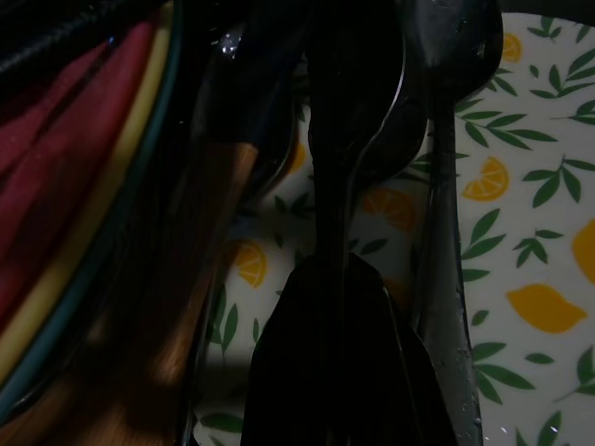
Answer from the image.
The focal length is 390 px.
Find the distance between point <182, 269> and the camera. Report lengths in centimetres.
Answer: 10.3
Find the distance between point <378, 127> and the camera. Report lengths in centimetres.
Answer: 10.0
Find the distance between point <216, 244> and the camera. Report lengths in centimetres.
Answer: 10.5
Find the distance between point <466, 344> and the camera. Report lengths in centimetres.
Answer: 11.0
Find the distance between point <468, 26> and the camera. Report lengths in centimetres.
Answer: 13.8
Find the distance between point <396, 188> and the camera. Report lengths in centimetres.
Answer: 13.4
